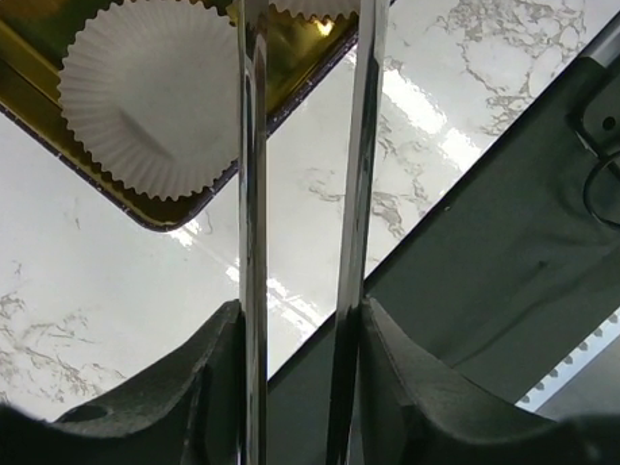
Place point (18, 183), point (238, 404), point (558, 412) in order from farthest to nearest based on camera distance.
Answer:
point (558, 412) → point (18, 183) → point (238, 404)

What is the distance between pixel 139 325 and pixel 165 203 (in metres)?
0.087

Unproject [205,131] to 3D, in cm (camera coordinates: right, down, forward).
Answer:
(-4.3, -4.2, 22.2)

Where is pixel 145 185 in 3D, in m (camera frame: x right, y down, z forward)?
(-0.065, -0.018, 0.210)

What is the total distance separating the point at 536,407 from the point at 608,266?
0.090 meters

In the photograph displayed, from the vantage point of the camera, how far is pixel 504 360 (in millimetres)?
286

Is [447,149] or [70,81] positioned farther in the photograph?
[447,149]

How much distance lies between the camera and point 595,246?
0.891 feet

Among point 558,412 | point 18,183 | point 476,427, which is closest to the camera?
point 476,427

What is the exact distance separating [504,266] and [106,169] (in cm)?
19.5

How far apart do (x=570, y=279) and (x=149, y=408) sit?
0.839 feet

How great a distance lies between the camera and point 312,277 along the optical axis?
266mm

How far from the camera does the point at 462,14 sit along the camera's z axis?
0.777ft

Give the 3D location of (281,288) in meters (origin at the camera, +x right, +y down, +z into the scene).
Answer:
(-0.014, 0.028, 0.266)

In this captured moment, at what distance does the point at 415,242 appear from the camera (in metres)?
0.265

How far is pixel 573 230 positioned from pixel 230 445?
0.739ft

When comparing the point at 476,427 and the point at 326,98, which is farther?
the point at 326,98

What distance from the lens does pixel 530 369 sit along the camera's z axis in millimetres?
290

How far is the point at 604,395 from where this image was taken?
11.90 inches

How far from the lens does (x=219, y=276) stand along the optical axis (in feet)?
0.856

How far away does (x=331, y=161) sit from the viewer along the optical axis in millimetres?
250

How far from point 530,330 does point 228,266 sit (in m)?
0.163

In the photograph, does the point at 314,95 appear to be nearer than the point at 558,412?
Yes
